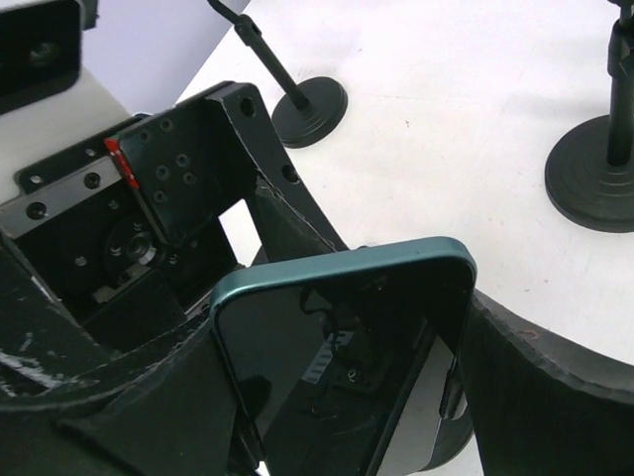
(1) For the phone at (328, 319), what's the left/right correction for the gripper?
Solution: My estimate is 0.5 cm left.
(2) Would lining up on the stand at (623, 176) mean heading right?
Solution: yes
(3) How far past the fingertips, in the pointing direction, is the stand at (623, 176)?
Solution: Estimated 18.2 cm.
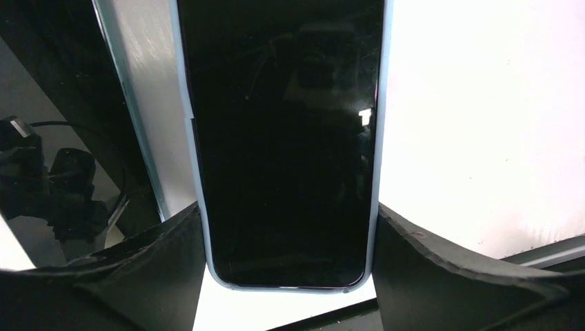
(4) For the phone at (283, 75), what's the left/right correction for the gripper?
Solution: My estimate is 0.2 cm left.
(5) How far past the fingertips, in the pointing direction, is the phone at (283, 75)?
Solution: Estimated 1.3 cm.
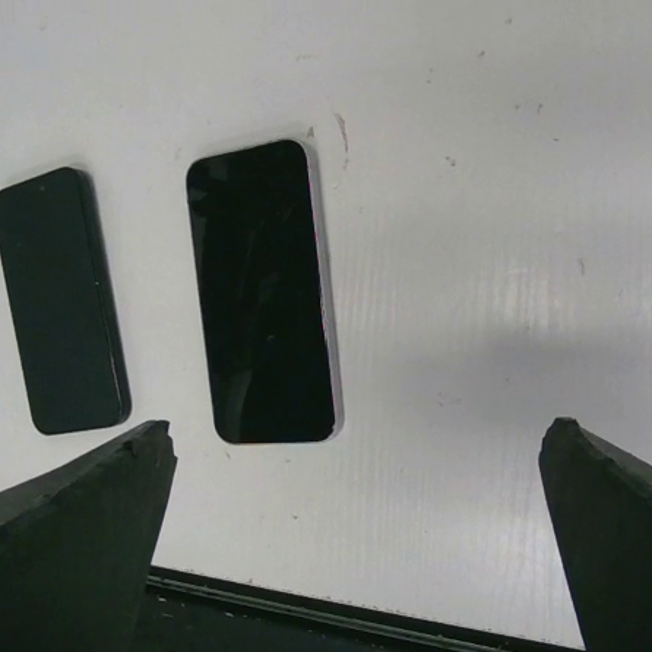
(6) For the phone at (47, 227), what's the left/right correction for the gripper?
Solution: My estimate is 18.5 cm left.
(7) How far past the fingertips, in the pointing direction, is the phone at (47, 227)?
Solution: Estimated 21.1 cm.
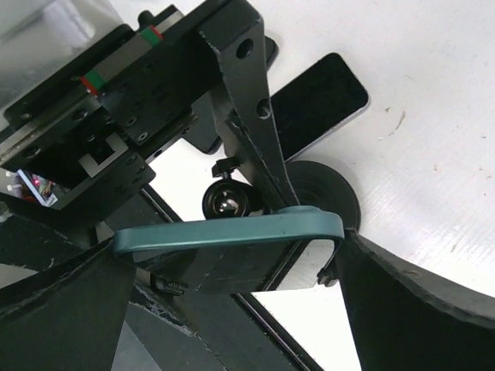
(8) For the phone at (324, 96), what's the left/right correction for the gripper?
Solution: My estimate is 8.6 cm right.
(9) How far past the fingertips, in the pointing direction, is the phone at (324, 96)?
Solution: Estimated 23.1 cm.
